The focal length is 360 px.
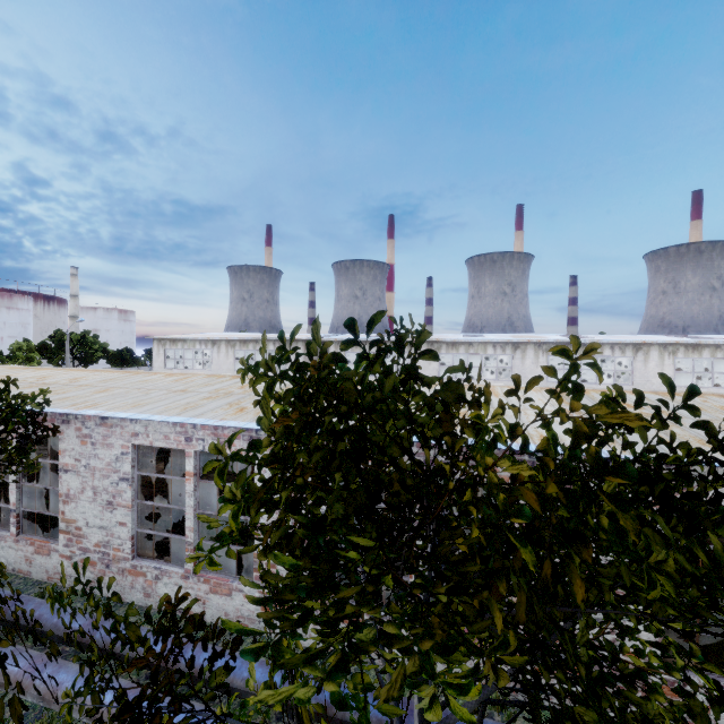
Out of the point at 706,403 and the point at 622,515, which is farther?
the point at 706,403

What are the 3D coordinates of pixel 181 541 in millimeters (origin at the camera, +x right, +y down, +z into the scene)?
(-6324, 6284, 12688)

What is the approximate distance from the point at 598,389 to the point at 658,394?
155 cm

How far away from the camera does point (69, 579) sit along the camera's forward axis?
10266mm

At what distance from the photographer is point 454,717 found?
3.12 meters

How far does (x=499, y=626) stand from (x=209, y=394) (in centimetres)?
1178

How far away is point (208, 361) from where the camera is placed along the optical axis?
44625 millimetres

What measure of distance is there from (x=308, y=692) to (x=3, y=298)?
97.2 m

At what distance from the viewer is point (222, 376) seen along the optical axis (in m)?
15.4

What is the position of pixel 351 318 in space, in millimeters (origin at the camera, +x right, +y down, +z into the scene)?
(-59, -240, 1997)

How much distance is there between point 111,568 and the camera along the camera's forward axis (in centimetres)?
986

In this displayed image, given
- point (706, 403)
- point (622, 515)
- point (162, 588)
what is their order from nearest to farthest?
1. point (622, 515)
2. point (162, 588)
3. point (706, 403)

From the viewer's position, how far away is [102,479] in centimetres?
989

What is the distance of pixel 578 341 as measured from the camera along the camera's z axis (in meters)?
1.74

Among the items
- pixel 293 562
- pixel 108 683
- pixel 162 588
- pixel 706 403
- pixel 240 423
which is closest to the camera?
pixel 293 562

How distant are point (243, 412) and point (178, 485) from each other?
559 centimetres

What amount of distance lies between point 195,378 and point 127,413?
5.27 metres

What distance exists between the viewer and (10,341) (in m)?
70.4

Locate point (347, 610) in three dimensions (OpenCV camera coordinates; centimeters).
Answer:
(-5, 90, 132)

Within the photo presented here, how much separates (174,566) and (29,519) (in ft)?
30.3

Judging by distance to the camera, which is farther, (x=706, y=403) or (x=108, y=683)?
(x=706, y=403)

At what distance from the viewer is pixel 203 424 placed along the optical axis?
8.69m

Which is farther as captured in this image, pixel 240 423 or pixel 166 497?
pixel 166 497
